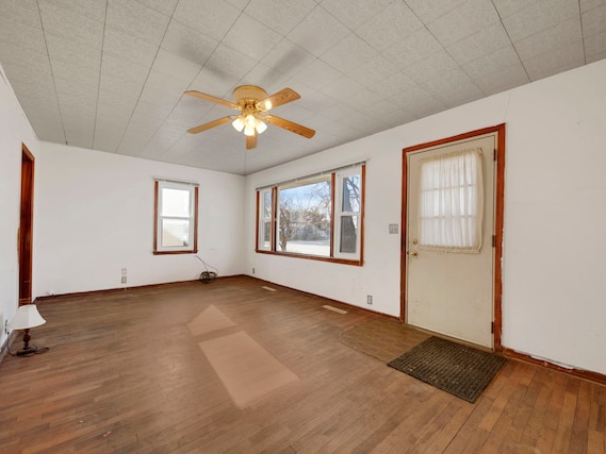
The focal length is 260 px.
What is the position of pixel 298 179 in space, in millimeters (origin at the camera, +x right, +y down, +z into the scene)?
(-108, -937, 5027)

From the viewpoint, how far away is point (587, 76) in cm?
231

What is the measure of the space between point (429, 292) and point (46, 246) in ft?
19.1

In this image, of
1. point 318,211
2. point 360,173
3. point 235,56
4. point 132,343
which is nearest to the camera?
point 235,56

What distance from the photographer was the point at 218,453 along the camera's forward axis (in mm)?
1351

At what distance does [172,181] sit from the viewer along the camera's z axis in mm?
5275

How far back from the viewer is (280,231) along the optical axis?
5677mm

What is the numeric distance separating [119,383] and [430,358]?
2.71 metres

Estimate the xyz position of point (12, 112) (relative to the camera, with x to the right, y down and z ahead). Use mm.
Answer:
(-3004, -1186, 2460)

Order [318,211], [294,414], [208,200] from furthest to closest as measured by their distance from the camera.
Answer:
[208,200]
[318,211]
[294,414]

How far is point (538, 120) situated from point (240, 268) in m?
5.85

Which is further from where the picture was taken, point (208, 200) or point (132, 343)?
point (208, 200)

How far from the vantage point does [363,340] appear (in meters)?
2.87

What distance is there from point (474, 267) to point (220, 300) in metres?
3.59

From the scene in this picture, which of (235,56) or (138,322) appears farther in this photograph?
(138,322)

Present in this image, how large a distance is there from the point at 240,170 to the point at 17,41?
13.9ft

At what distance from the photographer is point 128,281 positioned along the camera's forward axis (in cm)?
476

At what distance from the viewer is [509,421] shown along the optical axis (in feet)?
5.73

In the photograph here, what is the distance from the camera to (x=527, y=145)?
2.59m

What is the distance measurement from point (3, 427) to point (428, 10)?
3.66 m

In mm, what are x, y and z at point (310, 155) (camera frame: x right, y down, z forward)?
(115, -1338, 4834)

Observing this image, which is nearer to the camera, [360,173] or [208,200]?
[360,173]

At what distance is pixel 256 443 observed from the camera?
56.4 inches
